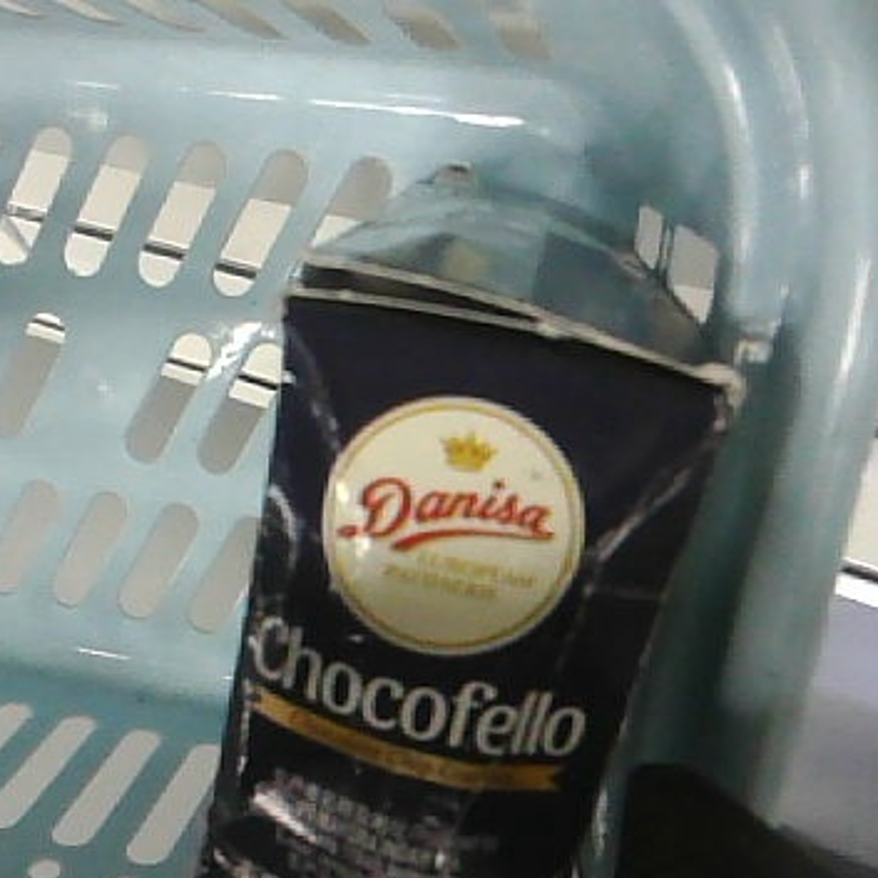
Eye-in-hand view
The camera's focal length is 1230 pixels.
Query: I want to touch the yellow crown located at (471, 453). How should I move, in my own frame?
Result: Right: 1.7 cm; up: 4.0 cm; forward: 0.3 cm
